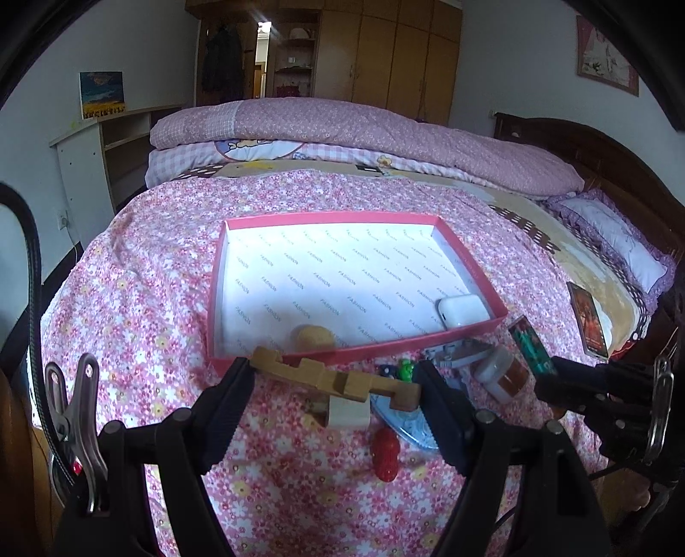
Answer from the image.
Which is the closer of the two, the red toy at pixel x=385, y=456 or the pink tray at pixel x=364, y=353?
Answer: The red toy.
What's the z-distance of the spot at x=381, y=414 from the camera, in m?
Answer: 0.175 m.
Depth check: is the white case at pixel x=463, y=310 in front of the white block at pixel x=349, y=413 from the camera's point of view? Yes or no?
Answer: No.
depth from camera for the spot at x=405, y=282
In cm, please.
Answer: 28.3 cm.
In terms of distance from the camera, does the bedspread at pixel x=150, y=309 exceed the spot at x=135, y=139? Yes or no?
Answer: No.
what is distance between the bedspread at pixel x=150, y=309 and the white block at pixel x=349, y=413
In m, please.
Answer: 0.205 m.
